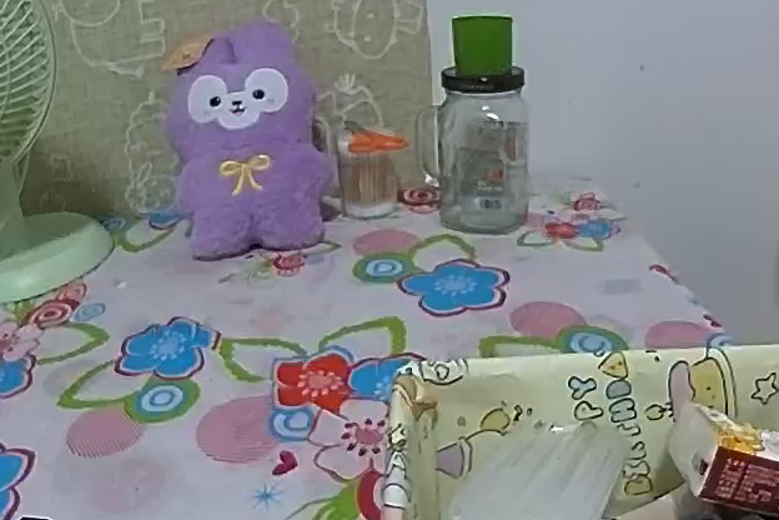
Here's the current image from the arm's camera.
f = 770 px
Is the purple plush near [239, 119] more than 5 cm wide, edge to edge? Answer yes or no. yes
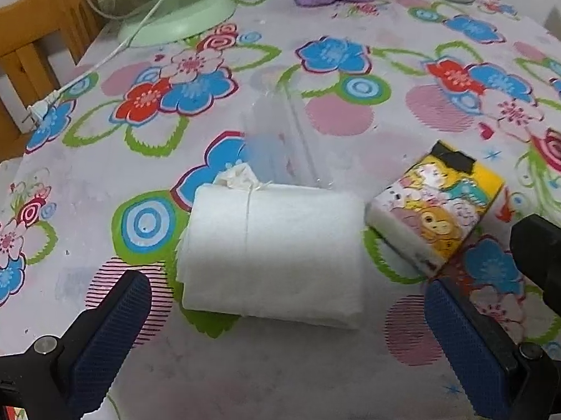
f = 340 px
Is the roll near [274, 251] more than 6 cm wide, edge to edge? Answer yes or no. yes
